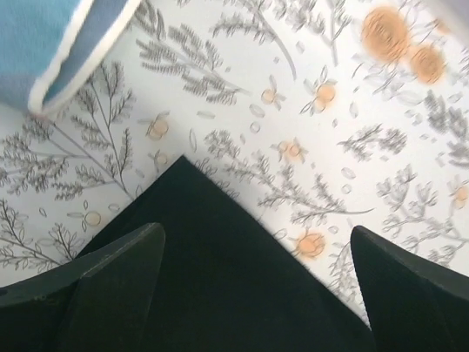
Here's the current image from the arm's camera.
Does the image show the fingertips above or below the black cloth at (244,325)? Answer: above
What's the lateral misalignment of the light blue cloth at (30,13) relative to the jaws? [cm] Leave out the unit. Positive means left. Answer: 12.0
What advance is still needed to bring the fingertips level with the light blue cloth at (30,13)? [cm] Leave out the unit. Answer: 10.5
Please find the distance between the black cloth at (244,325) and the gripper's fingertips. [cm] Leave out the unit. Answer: 11.0
